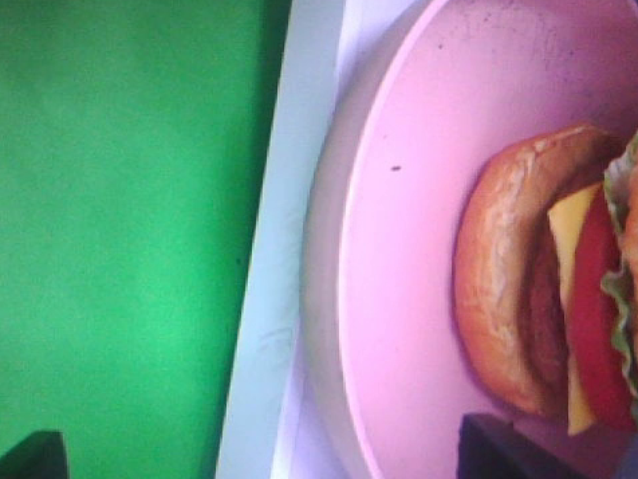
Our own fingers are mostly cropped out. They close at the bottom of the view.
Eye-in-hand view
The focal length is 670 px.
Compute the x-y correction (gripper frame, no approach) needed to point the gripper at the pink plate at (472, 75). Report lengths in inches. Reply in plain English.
2.9 inches right and 2.4 inches up in the gripper's frame.
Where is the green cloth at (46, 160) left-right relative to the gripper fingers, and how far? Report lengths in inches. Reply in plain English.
Approximately 2.4 inches left.
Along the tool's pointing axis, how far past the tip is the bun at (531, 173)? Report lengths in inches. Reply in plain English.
Still 4.5 inches.
